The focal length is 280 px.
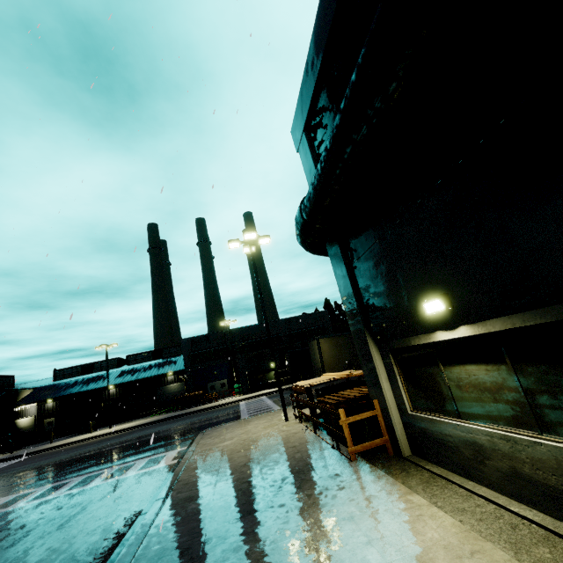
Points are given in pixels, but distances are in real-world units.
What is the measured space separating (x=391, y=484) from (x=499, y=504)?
5.70 ft

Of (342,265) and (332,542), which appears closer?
(332,542)

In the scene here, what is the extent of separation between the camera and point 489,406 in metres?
4.61

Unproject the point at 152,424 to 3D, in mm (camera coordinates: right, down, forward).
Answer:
(-13577, 15060, 29656)

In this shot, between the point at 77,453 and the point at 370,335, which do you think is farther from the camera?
the point at 77,453

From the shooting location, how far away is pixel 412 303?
5875 mm

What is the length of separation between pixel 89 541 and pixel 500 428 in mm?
9136

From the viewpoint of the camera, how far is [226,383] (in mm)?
44000

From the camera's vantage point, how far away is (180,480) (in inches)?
339

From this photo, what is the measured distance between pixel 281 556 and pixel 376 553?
1.38m

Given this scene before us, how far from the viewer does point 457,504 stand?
464 cm

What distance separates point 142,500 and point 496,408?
31.9 ft

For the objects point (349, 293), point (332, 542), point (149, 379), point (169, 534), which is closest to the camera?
point (332, 542)

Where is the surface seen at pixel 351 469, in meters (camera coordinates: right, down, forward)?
(1.64, 4.39, 6.58)

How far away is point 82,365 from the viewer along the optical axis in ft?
167

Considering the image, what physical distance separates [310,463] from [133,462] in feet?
36.5

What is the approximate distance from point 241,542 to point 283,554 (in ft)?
3.13

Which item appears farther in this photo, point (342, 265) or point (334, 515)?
point (342, 265)

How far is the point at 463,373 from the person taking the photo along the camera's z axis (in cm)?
503

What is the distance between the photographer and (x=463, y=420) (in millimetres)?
5145

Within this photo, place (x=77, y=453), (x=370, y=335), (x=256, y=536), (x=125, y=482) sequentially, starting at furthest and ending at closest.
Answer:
1. (x=77, y=453)
2. (x=125, y=482)
3. (x=370, y=335)
4. (x=256, y=536)

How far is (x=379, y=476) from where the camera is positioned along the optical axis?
5914mm

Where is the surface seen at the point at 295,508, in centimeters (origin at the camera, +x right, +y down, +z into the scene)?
(26, 437, 543)
